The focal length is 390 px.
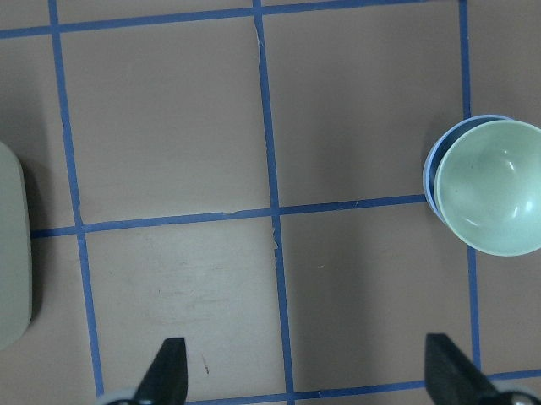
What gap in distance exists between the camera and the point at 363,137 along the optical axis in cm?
47.4

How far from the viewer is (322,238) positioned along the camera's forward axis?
0.484m

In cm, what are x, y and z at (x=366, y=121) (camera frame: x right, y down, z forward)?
(11.1, -9.8, 47.3)

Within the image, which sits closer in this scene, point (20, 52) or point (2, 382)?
point (20, 52)

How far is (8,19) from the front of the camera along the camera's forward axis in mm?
460

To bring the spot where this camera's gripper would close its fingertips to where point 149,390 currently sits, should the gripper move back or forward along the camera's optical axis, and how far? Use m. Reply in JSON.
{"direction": "back", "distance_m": 0.050}

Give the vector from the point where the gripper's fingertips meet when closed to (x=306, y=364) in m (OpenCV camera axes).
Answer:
(0.029, 0.149, 0.337)

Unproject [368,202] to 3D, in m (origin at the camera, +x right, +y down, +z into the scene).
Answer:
(0.115, 0.000, 0.481)

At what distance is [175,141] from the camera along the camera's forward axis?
47.4 centimetres

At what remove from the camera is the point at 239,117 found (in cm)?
47.2

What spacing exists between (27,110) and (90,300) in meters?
0.245

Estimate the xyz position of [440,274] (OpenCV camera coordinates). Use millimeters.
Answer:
(209, 91, 490)

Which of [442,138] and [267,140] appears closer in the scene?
[442,138]

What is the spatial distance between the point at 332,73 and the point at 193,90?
0.552 feet

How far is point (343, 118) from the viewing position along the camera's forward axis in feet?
1.550

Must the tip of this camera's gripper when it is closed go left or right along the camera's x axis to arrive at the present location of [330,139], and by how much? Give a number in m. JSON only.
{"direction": "right", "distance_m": 0.057}

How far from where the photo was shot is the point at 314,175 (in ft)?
1.568

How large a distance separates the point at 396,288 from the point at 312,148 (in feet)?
0.672

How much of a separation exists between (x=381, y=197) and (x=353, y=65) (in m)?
0.162

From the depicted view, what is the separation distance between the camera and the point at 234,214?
0.482m

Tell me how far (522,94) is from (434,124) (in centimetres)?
11.3

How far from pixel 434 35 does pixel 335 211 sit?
0.241 metres

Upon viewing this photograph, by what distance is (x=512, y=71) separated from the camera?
471 millimetres

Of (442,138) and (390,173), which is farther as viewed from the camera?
(390,173)

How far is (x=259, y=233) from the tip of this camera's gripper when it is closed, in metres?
0.326
